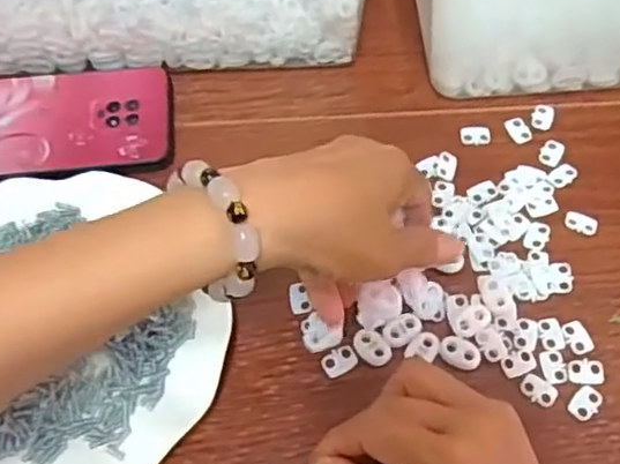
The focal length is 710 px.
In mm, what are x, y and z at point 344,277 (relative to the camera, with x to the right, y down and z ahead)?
(15, 20, 301)

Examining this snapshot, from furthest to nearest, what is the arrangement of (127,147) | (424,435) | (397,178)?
(127,147), (397,178), (424,435)

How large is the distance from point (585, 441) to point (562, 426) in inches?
0.52

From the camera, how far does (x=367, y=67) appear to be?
48.0 cm

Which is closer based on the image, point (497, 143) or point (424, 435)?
point (424, 435)

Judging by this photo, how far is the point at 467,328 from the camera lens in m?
0.379

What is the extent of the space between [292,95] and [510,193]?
158 mm

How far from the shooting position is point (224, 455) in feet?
1.177

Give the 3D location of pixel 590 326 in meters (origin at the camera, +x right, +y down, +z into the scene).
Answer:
(0.155, 0.052, 0.381)

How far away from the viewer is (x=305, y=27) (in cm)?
45.6

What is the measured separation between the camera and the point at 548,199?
42.1cm

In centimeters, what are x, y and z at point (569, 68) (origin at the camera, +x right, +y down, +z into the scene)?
(16.8, -10.6, 45.3)

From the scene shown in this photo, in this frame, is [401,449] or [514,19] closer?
[401,449]

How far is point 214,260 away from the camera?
0.258 metres

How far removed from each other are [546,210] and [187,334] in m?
0.221

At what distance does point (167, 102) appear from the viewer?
18.14 inches

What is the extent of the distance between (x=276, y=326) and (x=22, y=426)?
13.6 cm

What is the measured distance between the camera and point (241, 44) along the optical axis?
1.490 feet

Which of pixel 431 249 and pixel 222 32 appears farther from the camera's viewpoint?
pixel 222 32

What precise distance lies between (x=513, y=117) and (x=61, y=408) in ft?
1.048

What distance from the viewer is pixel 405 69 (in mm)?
476

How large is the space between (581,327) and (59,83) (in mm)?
353

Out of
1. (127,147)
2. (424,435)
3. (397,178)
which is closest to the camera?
(424,435)
